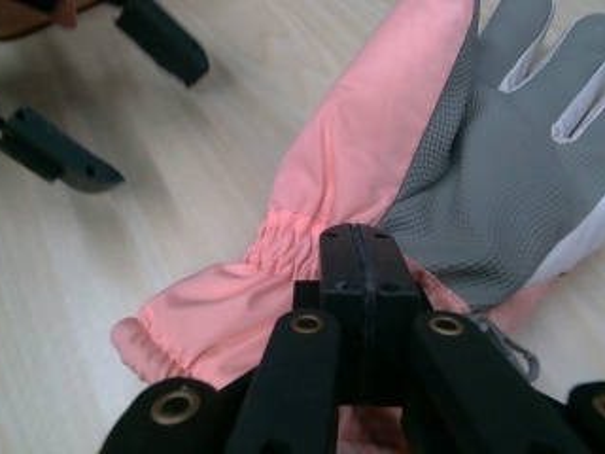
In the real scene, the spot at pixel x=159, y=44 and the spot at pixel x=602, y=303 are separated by 20.3 cm, point to point.
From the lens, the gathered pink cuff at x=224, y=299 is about 11.7 cm away.
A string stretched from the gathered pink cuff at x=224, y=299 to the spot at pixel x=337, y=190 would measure 5.1 cm.
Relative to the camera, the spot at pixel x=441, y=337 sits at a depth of 6.6 cm.
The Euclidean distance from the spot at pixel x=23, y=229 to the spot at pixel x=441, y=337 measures 18.8 cm.
